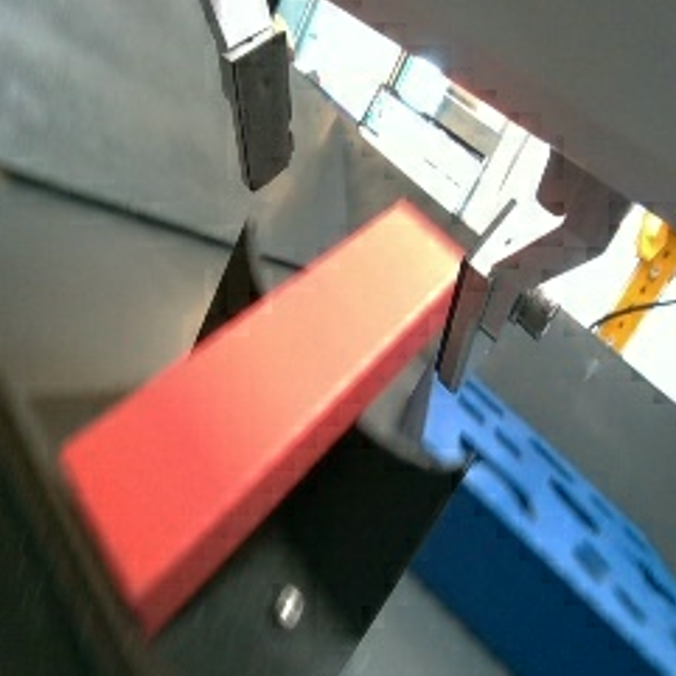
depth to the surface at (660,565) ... 36.1 cm
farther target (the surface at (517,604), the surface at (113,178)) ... the surface at (113,178)
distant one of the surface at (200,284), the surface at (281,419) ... the surface at (200,284)
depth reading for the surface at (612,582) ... 24.8 cm
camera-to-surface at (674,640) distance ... 24.4 cm
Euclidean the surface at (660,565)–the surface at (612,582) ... 16.1 cm
